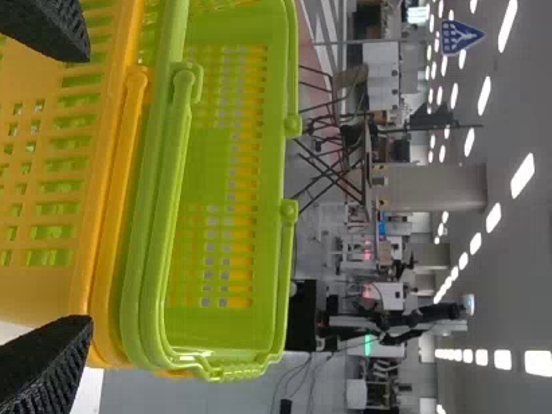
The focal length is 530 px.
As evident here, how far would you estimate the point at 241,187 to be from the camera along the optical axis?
49.5 cm

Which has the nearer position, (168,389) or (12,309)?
(12,309)

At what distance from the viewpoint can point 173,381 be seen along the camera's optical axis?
2.48 metres

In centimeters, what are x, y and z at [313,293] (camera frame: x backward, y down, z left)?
(-443.7, 72.1, -31.7)

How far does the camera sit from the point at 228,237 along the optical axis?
0.48 meters

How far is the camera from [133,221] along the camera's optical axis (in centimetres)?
24.0

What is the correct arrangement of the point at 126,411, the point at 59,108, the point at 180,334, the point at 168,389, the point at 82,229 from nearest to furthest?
the point at 82,229 → the point at 59,108 → the point at 180,334 → the point at 126,411 → the point at 168,389

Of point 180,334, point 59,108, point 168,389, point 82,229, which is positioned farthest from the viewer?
point 168,389

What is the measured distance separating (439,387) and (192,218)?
9003 mm

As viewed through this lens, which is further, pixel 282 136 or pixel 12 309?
pixel 282 136

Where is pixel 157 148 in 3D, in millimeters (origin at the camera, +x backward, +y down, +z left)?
(-247, -27, 54)

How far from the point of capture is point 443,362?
874.5 cm

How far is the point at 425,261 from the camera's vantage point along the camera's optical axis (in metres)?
9.14

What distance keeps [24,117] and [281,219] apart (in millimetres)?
250

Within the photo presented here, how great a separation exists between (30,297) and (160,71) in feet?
0.41

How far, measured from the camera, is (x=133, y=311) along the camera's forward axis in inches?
9.02

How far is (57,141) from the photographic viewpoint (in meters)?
0.28

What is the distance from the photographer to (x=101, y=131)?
0.834 ft

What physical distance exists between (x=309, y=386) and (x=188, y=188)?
18.834ft

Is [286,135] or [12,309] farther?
[286,135]

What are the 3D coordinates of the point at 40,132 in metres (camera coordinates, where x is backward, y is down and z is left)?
(-0.279, -0.039, 0.122)

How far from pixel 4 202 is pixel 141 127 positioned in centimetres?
8.3

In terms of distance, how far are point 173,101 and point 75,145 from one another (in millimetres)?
59
